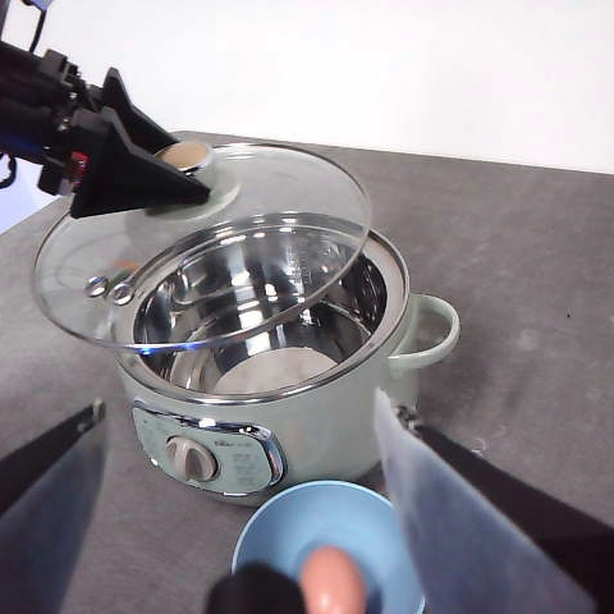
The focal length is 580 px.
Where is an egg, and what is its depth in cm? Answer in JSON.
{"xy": [334, 580], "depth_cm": 36.4}
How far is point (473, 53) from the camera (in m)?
0.741
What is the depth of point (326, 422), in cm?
38.5
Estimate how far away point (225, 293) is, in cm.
49.5
